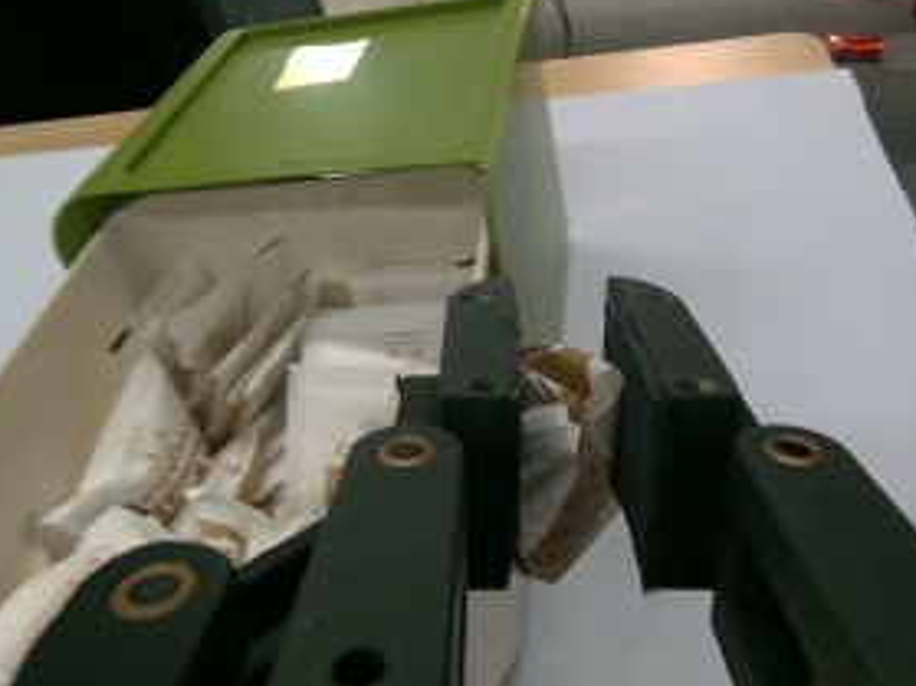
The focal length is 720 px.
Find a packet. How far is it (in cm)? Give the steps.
Location: (146, 464)
Opposite edges: (96, 450), (178, 499)
Size in pixels = sqrt((178 - 96)^2 + (499 - 450)^2) = 96 px
True size ≈ 2.9 cm
Distance from the camera = focal length * true size / size in pixels = 720 * 2.9 / 96 = 21.8 cm
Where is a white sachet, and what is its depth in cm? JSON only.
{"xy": [339, 398], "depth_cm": 21.1}
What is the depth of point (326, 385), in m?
0.21
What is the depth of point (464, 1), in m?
0.28
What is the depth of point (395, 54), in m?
0.26
